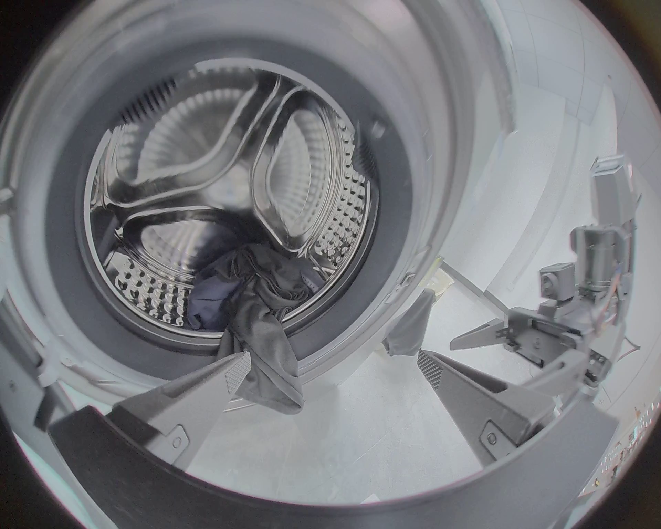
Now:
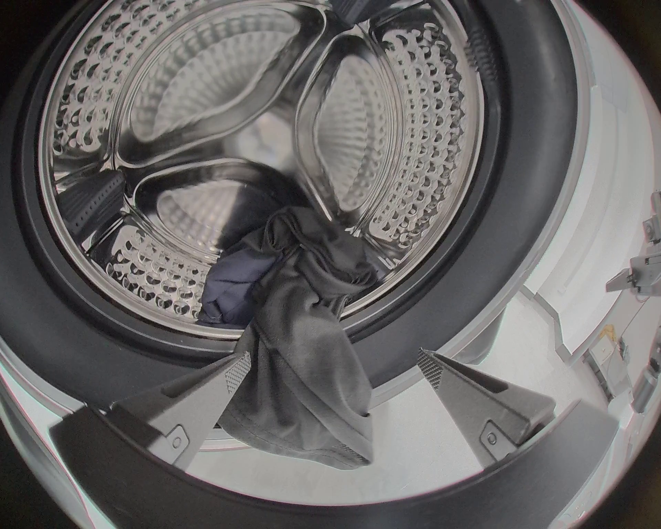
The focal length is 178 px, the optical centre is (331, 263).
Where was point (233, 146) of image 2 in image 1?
[203, 197]
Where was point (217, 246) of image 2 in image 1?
[191, 267]
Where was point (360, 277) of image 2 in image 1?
[296, 294]
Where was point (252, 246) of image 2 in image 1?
[222, 274]
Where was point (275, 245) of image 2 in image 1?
[239, 273]
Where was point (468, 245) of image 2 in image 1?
[356, 277]
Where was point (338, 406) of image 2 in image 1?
[279, 371]
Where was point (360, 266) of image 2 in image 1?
[296, 287]
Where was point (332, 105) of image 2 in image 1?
[282, 157]
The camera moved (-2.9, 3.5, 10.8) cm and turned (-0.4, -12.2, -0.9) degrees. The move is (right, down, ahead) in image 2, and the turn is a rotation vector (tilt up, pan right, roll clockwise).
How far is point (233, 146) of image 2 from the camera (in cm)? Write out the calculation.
In image 1: (203, 197)
Lens distortion: too large to triangulate
Depth by eye ≈ 20.3 cm
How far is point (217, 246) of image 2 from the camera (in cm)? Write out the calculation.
In image 1: (191, 267)
Lens distortion: too large to triangulate
Depth by eye ≈ 30.5 cm
